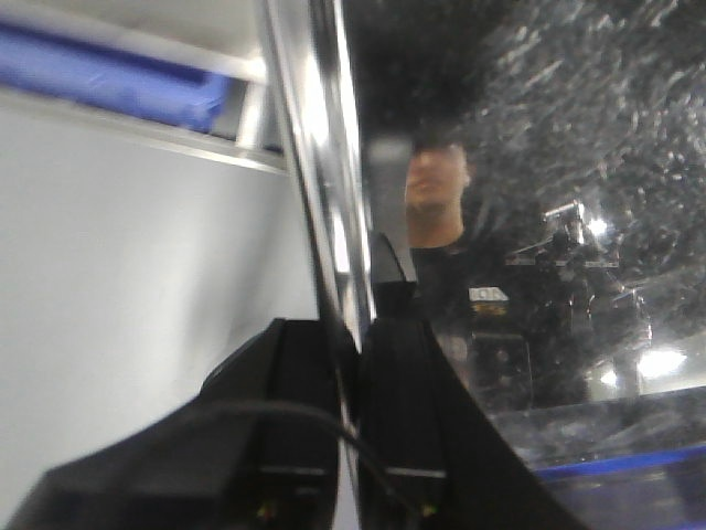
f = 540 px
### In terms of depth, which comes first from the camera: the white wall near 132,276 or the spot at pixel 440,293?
Looks like the spot at pixel 440,293.

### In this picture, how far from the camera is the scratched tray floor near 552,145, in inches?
About 5.4 in from the camera.

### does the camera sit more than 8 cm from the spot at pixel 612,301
yep

